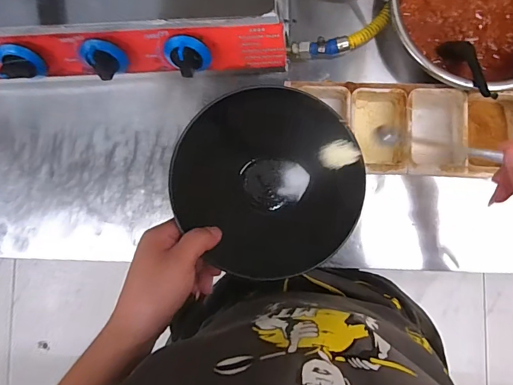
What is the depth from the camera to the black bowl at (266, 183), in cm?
42.6
